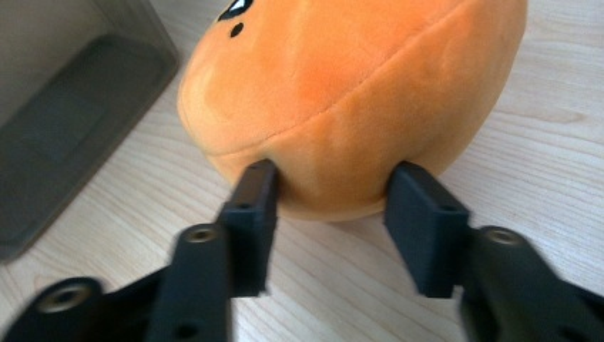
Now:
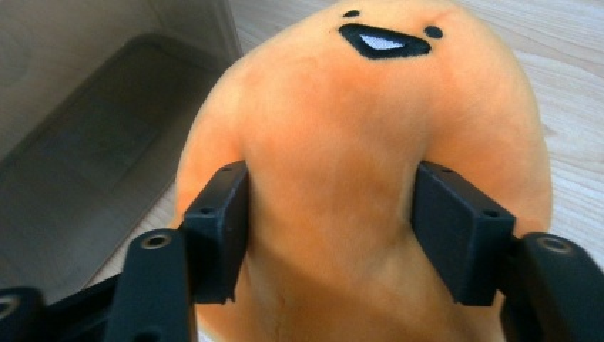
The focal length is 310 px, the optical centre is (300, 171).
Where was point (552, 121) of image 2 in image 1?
hidden
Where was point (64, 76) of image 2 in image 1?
[33, 75]
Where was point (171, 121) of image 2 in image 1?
[117, 102]
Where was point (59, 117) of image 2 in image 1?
[26, 108]
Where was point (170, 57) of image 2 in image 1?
[120, 52]
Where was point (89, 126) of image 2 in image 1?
[50, 112]
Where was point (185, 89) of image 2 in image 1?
[131, 75]
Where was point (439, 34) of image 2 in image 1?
out of view
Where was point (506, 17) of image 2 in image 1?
out of view
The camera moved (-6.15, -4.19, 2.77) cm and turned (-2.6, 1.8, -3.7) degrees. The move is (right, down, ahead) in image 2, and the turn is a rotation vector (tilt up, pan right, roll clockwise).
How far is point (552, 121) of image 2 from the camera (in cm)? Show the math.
In image 1: hidden, so can't triangulate
Depth by eye: about 17.0 cm
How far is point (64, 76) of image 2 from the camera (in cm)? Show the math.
In image 1: (33, 75)
Lens distortion: small
Without the rotation = (33, 75) rotated by (2.6, -1.8, 3.7) degrees = (18, 38)
Disparity in x = 18 - 64 = -46 px
Pixels from centre = 18 - 300 = -282 px
Depth = (focal length * move right - pixels from centre * move ahead) / disparity = (310 * (-6.15) - (-282) * 2.77) / (-46) = (-1906.5 - (-781.14)) / (-46) = -1125.36 / (-46) = 24.5 cm
